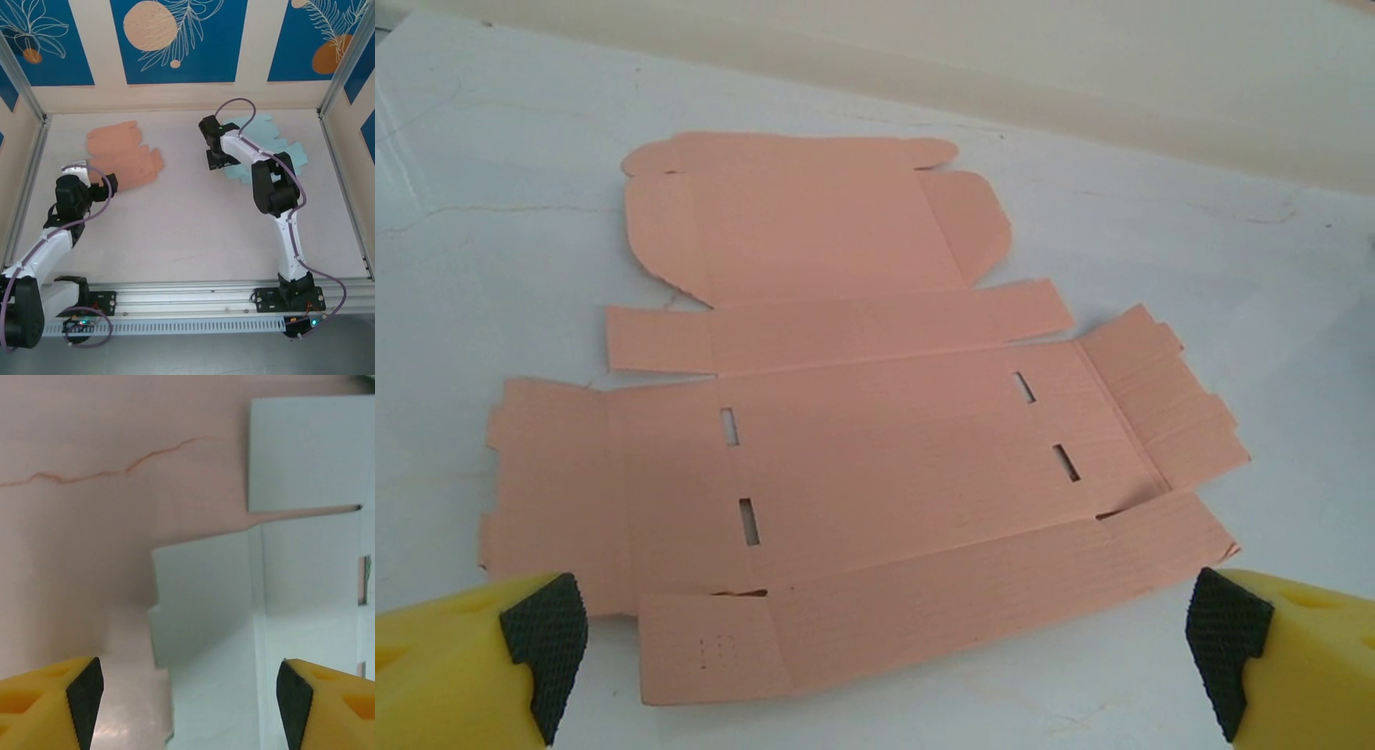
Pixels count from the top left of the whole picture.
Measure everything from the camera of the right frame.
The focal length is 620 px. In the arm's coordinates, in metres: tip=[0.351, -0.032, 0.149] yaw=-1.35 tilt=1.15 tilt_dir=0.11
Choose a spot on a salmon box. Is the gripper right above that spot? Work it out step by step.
Salmon box: pixel (876, 469)
Going straight down, the gripper lands at: (791, 747)
Error right in the picture ≈ 0.027 m
Error up in the picture ≈ 0.104 m
Picture right, in the arm's axes = (cos(yaw), sin(yaw)) = (cos(-1.35), sin(-1.35)) = (0.219, -0.976)
Picture up, in the arm's axes = (-sin(yaw), cos(yaw)) = (0.976, 0.219)
Move = error right × picture right + error up × picture up = 0.027 × (0.219, -0.976) + 0.104 × (0.976, 0.219) = (0.107, -0.004) m
Target = tip + move = (0.351, -0.032) + (0.107, -0.004) = (0.458, -0.036) m
Distance to move = √(0.107² + (-0.004)²) = 0.107 m
Lined up (within 0.02 m)? 0.107 ≥ 0.02, so no
